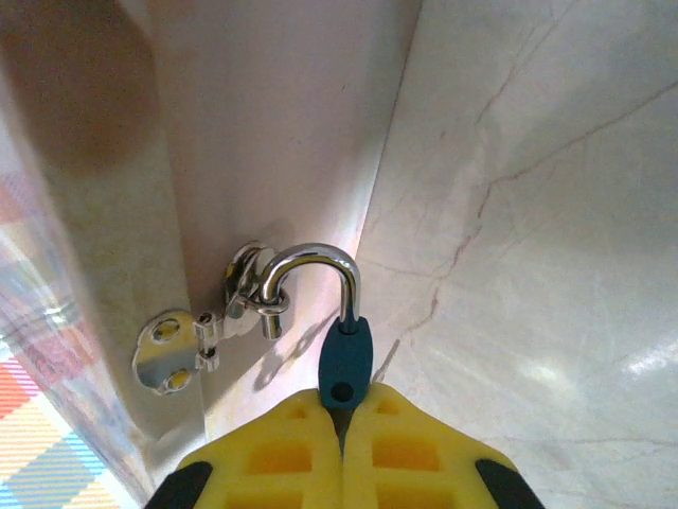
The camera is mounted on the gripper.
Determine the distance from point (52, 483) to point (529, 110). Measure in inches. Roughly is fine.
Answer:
Approx. 32 inches.
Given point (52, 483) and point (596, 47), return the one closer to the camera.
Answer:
Point (596, 47).
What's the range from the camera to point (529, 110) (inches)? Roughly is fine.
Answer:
Approx. 4 inches.
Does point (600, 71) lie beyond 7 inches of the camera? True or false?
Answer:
False.
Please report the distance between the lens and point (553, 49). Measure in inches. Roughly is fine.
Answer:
Approx. 3 inches.
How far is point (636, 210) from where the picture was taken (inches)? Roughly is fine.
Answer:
Approx. 3 inches.
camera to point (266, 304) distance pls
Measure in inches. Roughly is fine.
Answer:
Approx. 3 inches.
